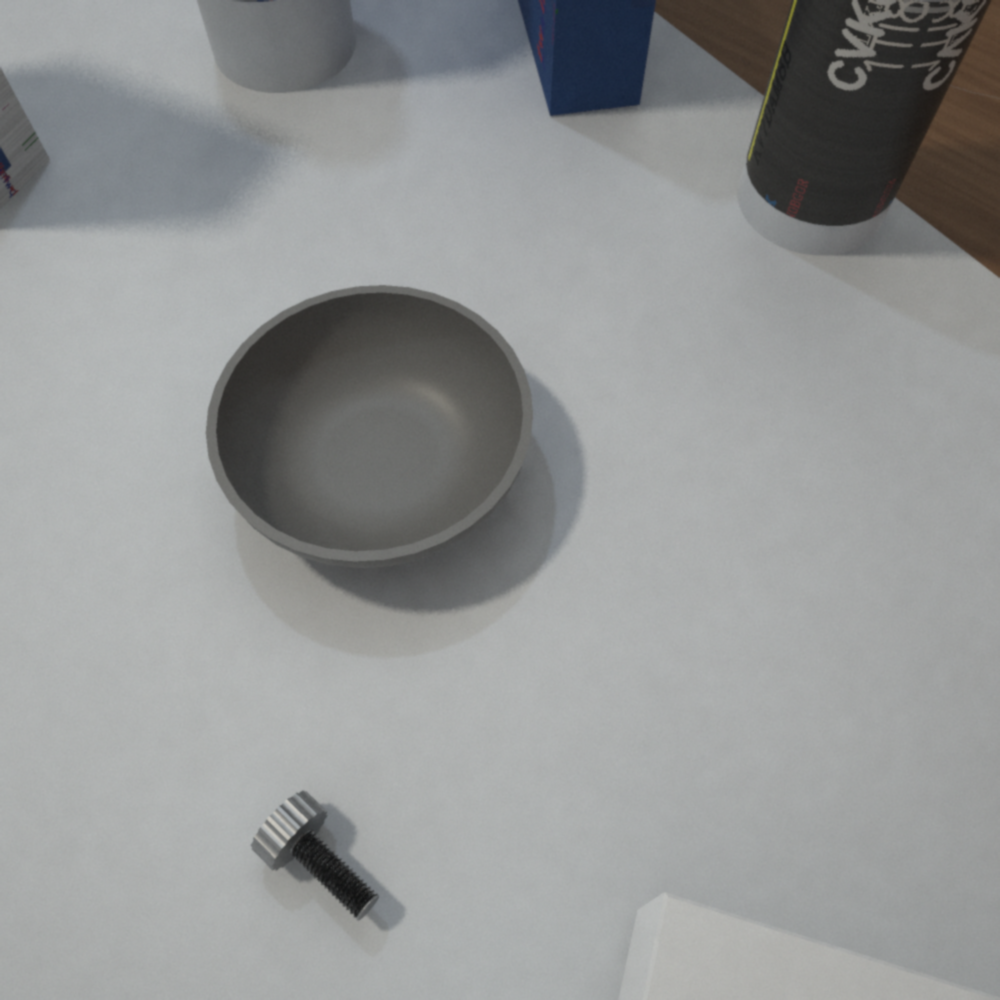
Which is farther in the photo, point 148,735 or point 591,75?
point 591,75

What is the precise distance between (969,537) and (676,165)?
0.581 feet

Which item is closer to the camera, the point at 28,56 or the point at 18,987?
the point at 18,987

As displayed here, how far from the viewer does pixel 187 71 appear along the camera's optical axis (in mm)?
394

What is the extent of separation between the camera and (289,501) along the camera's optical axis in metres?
0.292

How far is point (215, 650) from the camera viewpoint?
278mm

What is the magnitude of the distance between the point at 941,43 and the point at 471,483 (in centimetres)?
18.6

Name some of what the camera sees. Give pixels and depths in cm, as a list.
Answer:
- bowl [370, 425]: 30.9 cm

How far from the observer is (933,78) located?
283 mm

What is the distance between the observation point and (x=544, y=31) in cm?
36.6

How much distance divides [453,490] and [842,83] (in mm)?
170

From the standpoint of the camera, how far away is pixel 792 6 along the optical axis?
0.960 ft

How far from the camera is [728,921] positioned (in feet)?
0.658

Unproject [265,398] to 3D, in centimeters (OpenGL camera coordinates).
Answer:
(-7.4, 3.2, -30.1)

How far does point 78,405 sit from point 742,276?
0.235m

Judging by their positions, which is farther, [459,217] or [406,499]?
[459,217]

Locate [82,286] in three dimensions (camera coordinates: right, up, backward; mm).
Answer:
(-150, 77, -341)

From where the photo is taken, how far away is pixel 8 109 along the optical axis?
1.126 ft
